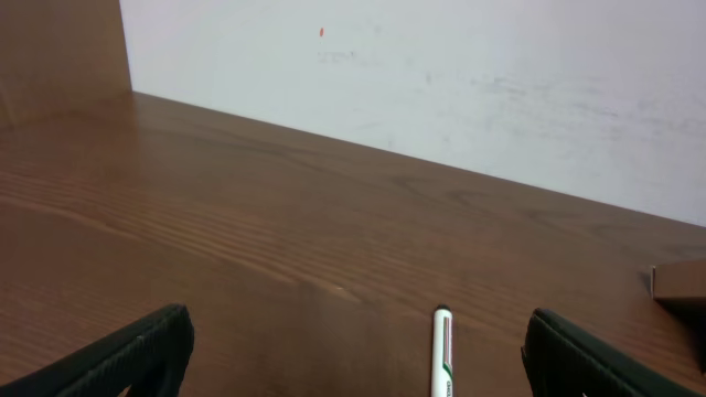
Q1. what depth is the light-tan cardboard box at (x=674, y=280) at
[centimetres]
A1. 38.8 cm

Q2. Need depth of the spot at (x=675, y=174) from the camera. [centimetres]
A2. 54.4 cm

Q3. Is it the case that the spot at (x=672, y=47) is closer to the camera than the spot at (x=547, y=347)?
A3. No

